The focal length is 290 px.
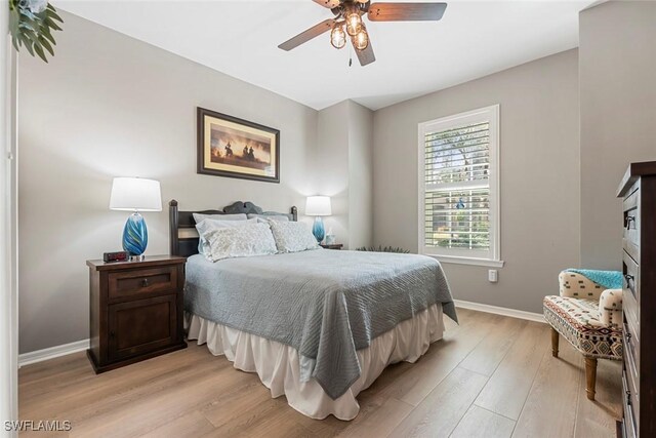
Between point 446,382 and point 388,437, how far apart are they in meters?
0.69

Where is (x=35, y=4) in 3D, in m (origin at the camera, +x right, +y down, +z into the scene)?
(-0.79, -0.58, 0.78)

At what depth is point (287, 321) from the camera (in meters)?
1.73

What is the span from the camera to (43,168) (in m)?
2.24

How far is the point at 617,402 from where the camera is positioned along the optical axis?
1.66 m

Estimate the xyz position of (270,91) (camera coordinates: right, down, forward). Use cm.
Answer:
(-77, -169, 386)

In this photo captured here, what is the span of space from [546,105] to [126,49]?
4.15m

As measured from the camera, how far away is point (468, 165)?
11.7ft

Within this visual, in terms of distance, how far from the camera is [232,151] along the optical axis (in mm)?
3449

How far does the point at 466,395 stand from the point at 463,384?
0.42 feet

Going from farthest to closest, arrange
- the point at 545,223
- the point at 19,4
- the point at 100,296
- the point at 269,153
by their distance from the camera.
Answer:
1. the point at 269,153
2. the point at 545,223
3. the point at 100,296
4. the point at 19,4

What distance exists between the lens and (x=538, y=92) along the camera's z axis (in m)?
3.06

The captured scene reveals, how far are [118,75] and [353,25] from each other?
2.18m

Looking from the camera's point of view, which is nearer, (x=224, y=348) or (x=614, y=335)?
(x=614, y=335)

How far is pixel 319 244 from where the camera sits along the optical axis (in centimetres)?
390

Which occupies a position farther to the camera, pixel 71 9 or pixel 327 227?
pixel 327 227

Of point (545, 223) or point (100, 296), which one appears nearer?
point (100, 296)

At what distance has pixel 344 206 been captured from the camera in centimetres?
416

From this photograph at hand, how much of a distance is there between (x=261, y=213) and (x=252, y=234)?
0.87 meters

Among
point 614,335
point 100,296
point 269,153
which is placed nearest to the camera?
point 614,335

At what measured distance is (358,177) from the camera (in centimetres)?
429

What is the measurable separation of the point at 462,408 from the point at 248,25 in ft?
10.7

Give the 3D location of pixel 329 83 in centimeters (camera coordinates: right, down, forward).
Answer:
(2, -171, 367)
